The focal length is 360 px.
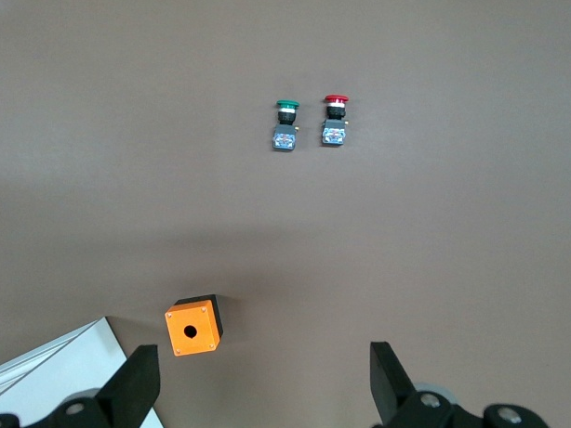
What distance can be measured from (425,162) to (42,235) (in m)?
0.69

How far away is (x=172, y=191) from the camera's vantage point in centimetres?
63.3

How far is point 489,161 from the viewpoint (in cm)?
60.1

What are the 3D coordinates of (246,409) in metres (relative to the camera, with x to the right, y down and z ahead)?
(-0.073, 0.373, 0.675)

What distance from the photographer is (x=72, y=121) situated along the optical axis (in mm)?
626

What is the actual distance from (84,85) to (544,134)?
78.2 centimetres

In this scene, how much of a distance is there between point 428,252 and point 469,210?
10.0 cm

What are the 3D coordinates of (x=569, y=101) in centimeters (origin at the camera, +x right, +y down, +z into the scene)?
(46.6, -18.5, 58.4)

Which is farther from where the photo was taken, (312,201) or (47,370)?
(312,201)

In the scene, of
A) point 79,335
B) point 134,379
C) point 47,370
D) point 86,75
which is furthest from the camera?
point 86,75

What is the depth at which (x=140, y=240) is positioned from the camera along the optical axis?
0.65 meters

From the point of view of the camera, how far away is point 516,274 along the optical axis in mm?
621

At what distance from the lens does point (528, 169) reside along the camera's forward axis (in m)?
0.60

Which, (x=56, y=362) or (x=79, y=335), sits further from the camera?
(x=79, y=335)

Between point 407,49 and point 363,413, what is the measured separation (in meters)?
0.65

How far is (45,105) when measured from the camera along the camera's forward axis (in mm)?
624

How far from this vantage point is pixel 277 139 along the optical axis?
0.59m

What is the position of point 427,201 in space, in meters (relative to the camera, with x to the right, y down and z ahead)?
(0.243, -0.021, 0.614)

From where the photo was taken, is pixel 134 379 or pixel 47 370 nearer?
pixel 134 379

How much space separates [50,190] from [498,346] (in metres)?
0.85

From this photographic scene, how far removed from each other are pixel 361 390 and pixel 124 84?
690 mm

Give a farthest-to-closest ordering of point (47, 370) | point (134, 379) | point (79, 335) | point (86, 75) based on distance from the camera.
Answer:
point (86, 75), point (79, 335), point (47, 370), point (134, 379)

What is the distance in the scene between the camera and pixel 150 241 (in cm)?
64.5
